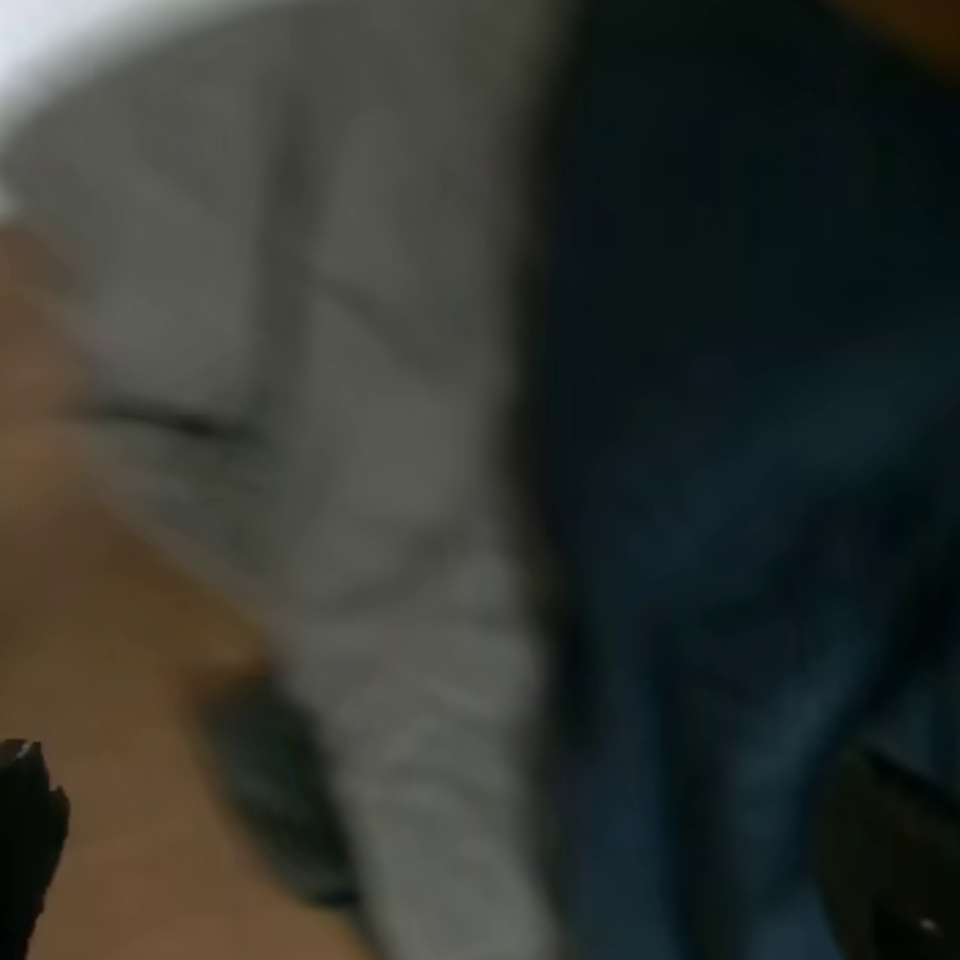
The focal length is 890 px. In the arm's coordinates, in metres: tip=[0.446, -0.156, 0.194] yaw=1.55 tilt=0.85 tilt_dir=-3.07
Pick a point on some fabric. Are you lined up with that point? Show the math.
Fabric: pixel (923, 361)
Where the gripper would land if lowered straight down: (493, 827)
Offset right in the image ~ 0.126 m
Offset up in the image ~ 0.125 m
Image right, in the arm's axes = (cos(yaw), sin(yaw)) = (cos(1.55), sin(1.55)) = (0.021, 1.000)
Image up, in the arm's axes = (-sin(yaw), cos(yaw)) = (-1.000, 0.021)
Move = offset right * image right + offset up * image up = 0.126 * (0.021, 1.000) + 0.125 * (-1.000, 0.021) = (-0.122, 0.129) m
Goal = tip + move = (0.446, -0.156) + (-0.122, 0.129) = (0.324, -0.027) m
Length of the move = sqrt((-0.122)**2 + 0.129**2) = 0.178 m
Lined up (within 0.02 m)? 0.178 >= 0.02, so no
